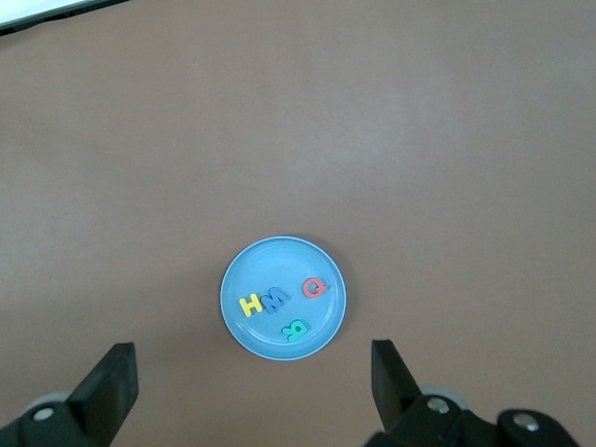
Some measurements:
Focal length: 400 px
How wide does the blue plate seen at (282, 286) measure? 197 mm
